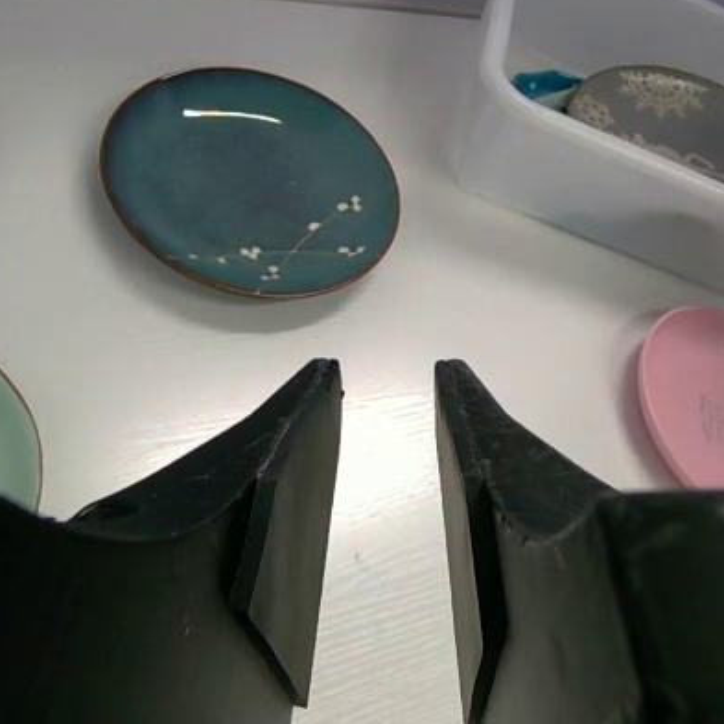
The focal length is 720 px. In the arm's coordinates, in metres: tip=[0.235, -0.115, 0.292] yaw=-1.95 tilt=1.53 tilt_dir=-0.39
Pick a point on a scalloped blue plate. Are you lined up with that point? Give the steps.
Scalloped blue plate: pixel (236, 172)
Going straight down, the gripper lands at: (198, 635)
Gap right in the image: about -0.028 m (as if seen from straight overhead; perspective puts the point's pixel right of the landing spot)
Gap up in the image: about 0.310 m
Image right, in the arm's axes = (cos(yaw), sin(yaw)) = (cos(-1.95), sin(-1.95)) = (-0.370, -0.929)
Image up, in the arm's axes = (-sin(yaw), cos(yaw)) = (0.929, -0.370)
Move = gap right * image right + gap up * image up = -0.028 * (-0.370, -0.929) + 0.310 * (0.929, -0.370) = (0.298, -0.089) m
Goal = tip + move = (0.235, -0.115) + (0.298, -0.089) = (0.533, -0.204) m
Length of the move = sqrt(0.298^2 + (-0.089)^2) = 0.311 m
Lined up (within 0.02 m)? 0.311 >= 0.02, so no
